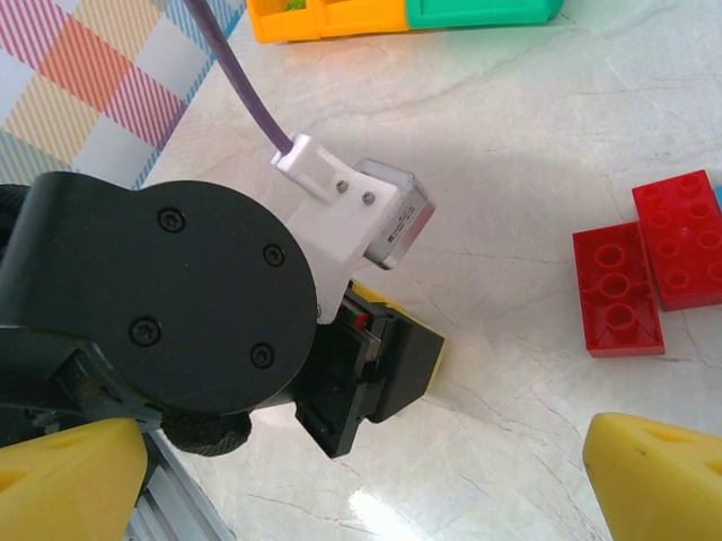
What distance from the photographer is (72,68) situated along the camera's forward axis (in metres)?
0.60

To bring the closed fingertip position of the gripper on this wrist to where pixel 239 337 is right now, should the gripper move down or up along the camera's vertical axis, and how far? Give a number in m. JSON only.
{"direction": "up", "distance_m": 0.019}

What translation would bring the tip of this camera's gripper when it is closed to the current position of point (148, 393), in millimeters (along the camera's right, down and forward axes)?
(-43, -10, -4)

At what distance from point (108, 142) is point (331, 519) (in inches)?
24.44

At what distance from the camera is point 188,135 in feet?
2.01

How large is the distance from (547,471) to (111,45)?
2.386 ft

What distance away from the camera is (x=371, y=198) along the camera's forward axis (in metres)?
0.19

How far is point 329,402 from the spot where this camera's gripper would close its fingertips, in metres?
0.11

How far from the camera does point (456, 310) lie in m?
0.28

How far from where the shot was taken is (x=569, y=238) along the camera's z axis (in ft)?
0.85

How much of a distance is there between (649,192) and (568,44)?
148 mm

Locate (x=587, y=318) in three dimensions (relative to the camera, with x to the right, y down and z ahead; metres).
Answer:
(0.115, 0.023, 0.218)

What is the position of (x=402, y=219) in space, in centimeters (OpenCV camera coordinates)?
(2.1, -2.4, 20.1)

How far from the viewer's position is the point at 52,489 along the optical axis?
6.7 cm

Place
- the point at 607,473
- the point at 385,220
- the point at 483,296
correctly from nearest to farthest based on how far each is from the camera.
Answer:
the point at 607,473
the point at 385,220
the point at 483,296

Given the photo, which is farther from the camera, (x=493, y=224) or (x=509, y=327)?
(x=493, y=224)

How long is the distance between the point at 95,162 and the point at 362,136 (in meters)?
0.47

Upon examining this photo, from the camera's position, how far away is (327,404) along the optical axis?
0.662 feet

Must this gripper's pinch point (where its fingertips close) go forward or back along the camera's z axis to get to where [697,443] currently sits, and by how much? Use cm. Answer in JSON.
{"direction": "back", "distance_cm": 1.9}

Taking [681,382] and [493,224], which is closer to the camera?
[681,382]

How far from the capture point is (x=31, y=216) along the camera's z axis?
0.287 ft

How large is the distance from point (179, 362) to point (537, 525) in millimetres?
205

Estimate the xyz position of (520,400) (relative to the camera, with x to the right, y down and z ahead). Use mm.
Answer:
(91, 71, 242)

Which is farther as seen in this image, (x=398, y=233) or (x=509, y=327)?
(x=509, y=327)

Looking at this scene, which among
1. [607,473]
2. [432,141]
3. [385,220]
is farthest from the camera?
[432,141]

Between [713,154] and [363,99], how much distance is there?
0.28m

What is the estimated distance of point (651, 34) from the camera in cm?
27.8
